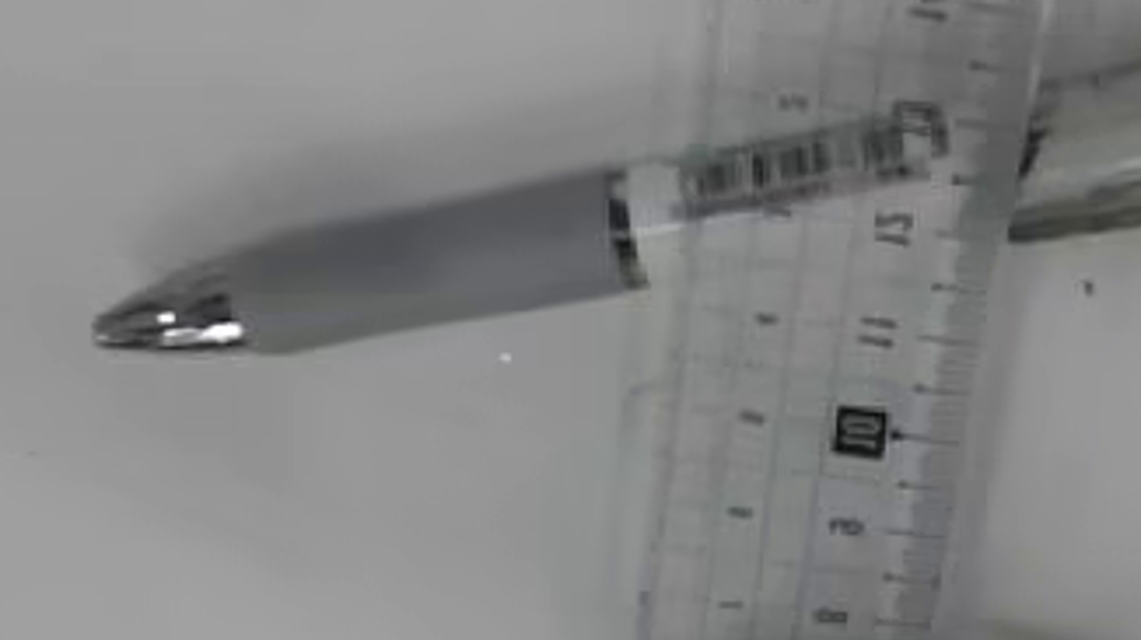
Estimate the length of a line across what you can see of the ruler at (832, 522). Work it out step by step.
True size ≈ 3.0 cm
Edge pixels: (658, 502), (950, 537)
Size in pixels = √((950 − 658)² + (537 − 502)²) = 294 px
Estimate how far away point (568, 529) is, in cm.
18.6
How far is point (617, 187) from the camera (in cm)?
16.5
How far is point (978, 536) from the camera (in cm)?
18.4
